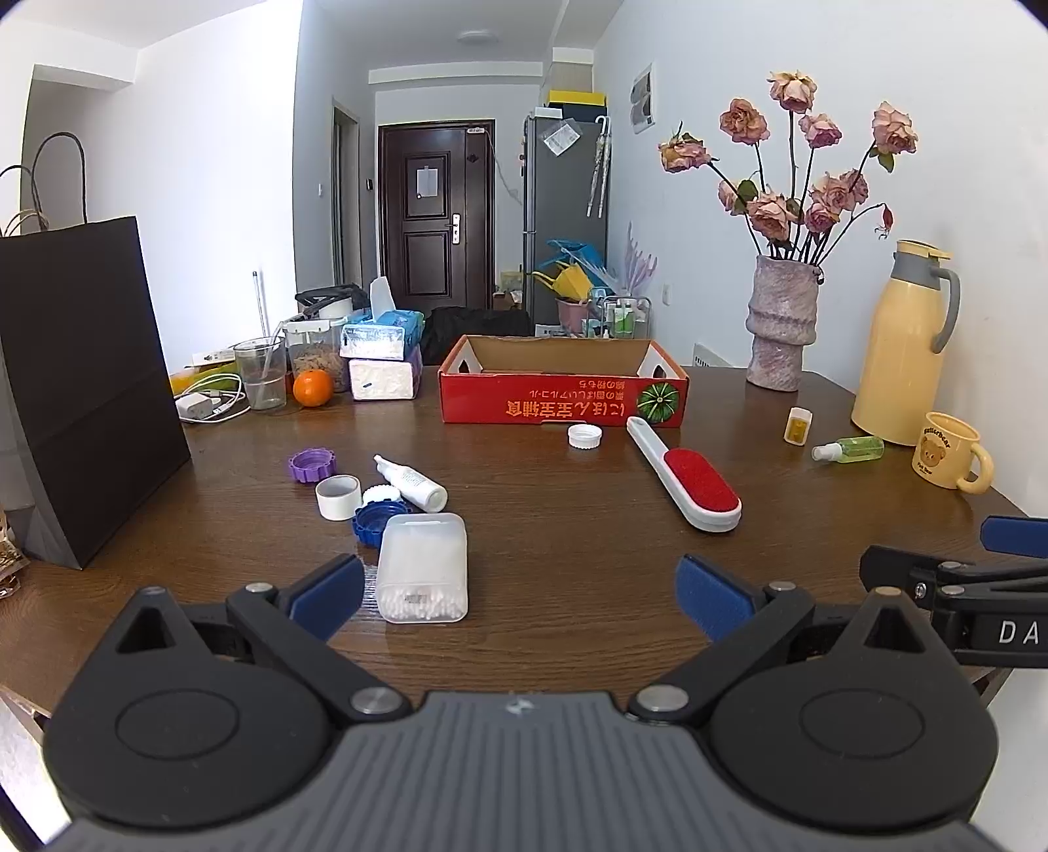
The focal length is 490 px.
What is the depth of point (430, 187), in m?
4.395
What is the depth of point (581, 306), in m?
2.714
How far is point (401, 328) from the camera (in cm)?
69.4
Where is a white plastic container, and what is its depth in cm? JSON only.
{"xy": [420, 584], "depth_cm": 31.8}
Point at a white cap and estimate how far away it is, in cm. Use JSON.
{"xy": [831, 451], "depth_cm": 53.6}
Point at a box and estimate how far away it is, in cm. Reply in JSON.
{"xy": [492, 380], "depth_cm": 62.2}
